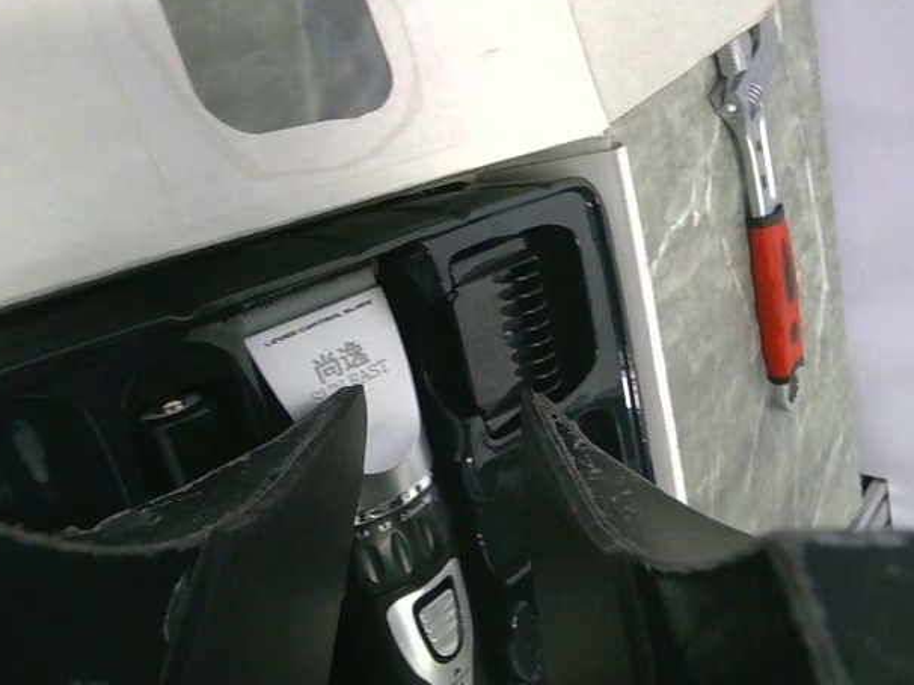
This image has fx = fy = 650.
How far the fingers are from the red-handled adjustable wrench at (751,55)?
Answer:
Around 30.3cm.
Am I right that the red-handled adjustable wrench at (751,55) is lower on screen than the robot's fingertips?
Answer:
No.
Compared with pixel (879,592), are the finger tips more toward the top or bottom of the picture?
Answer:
Top.
